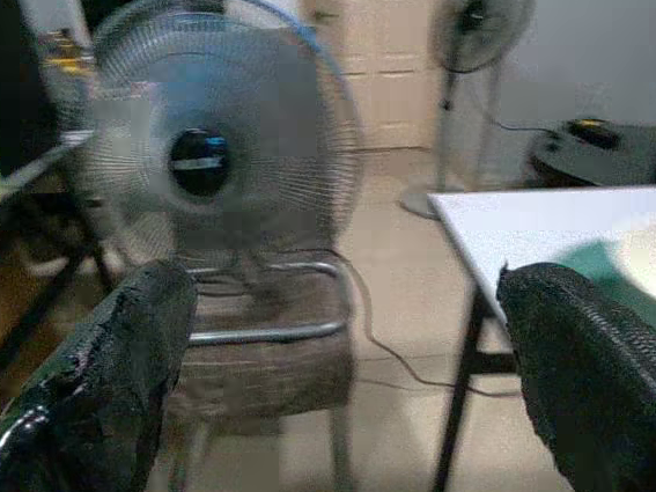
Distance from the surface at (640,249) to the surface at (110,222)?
Close to 65.5 cm.
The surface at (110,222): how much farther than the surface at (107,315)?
by 62.3 cm
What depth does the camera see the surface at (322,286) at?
I'd say 83.5 cm.
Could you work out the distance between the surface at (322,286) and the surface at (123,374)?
Looks like 76.9 cm.
